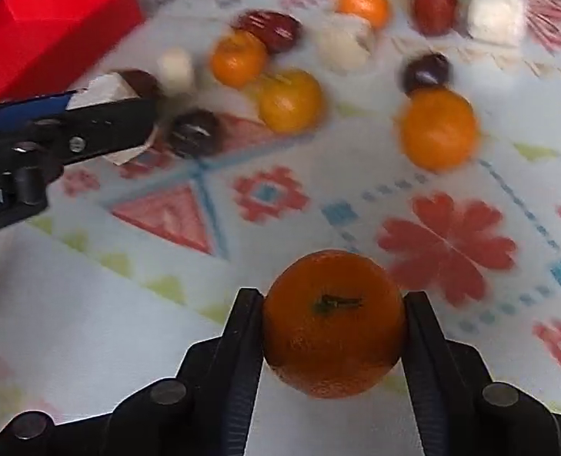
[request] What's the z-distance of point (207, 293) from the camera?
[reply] Approximately 18.7 centimeters.
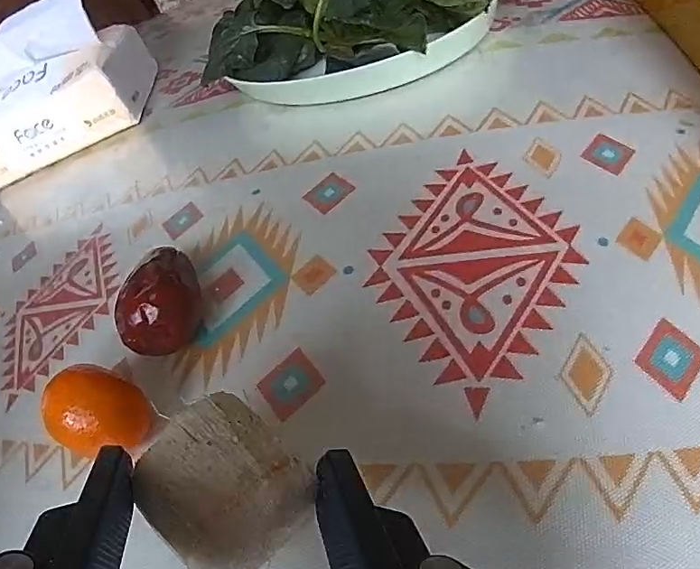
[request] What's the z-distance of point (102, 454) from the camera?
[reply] Approximately 10.3 centimeters.
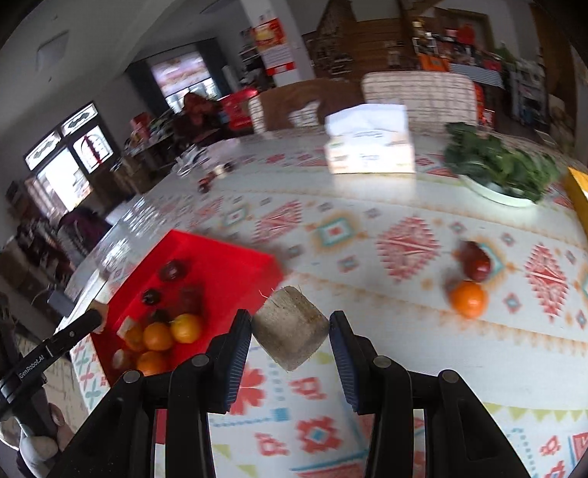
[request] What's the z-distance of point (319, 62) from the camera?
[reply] Approximately 259.7 centimeters.
